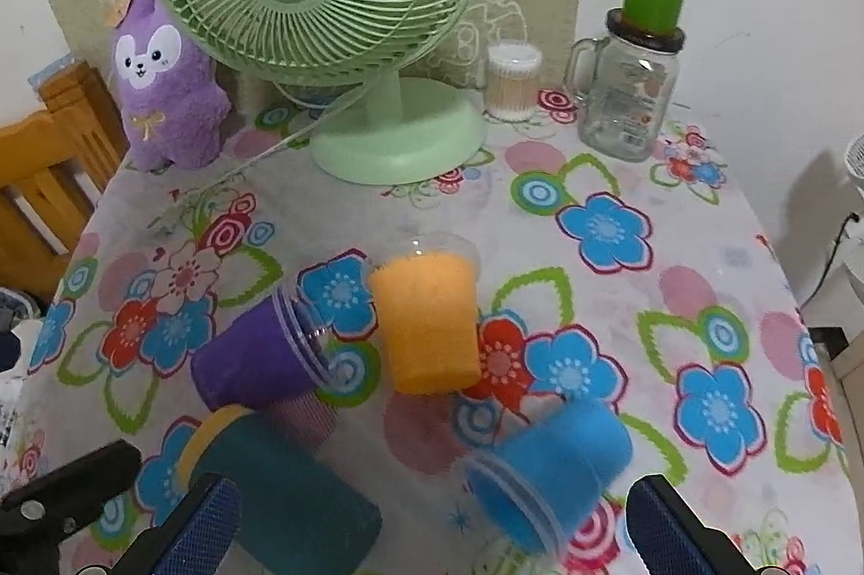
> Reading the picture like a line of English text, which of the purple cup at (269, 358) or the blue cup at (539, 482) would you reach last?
The blue cup.
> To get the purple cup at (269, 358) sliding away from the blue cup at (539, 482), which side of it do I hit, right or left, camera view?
Right.
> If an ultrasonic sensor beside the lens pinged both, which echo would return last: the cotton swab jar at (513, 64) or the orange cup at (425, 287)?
The cotton swab jar.
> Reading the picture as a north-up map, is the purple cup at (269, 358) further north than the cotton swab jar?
No.
